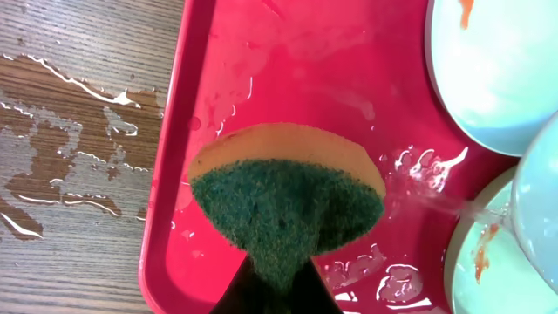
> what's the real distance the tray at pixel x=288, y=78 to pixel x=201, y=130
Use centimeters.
6
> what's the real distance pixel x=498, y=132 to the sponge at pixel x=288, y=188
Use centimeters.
21
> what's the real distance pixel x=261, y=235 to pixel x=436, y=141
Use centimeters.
18
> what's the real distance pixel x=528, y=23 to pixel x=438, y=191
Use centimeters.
13
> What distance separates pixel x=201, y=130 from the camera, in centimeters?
18
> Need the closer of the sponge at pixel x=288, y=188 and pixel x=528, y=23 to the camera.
sponge at pixel x=288, y=188
